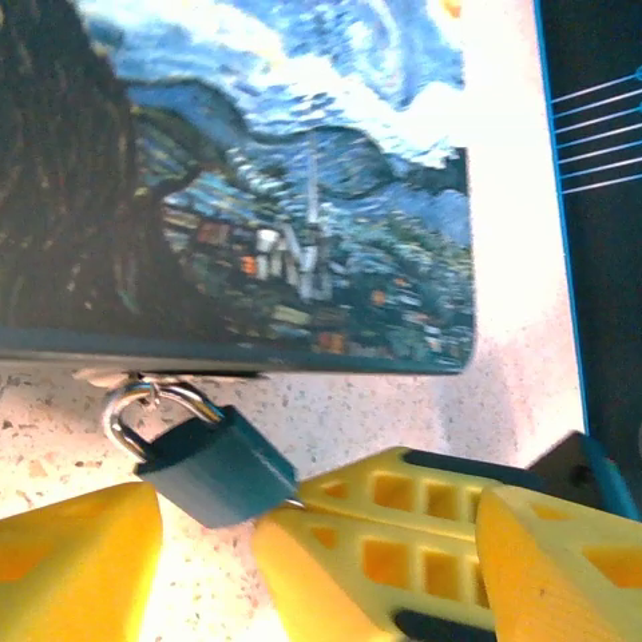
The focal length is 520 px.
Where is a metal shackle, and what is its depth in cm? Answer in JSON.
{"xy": [186, 395], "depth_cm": 10.2}
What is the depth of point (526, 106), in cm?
49.8
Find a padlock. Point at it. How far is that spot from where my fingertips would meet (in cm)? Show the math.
Where the fingertips would meet: at (317, 511), depth ≈ 9.3 cm
Padlock: at (210, 464), depth ≈ 10.1 cm
Forward = object depth - fingertip depth = 10.1 - 9.3 = 0.8 cm
Right of the fingertips ≈ -2.1 cm
Down from the fingertips ≈ -0.6 cm
Distance = √(forward² + right² + down²) = √(0.8² + (-2.1)² + (-0.6)²) = 2.3 cm
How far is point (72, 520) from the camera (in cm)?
7.4
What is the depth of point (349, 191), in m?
0.095
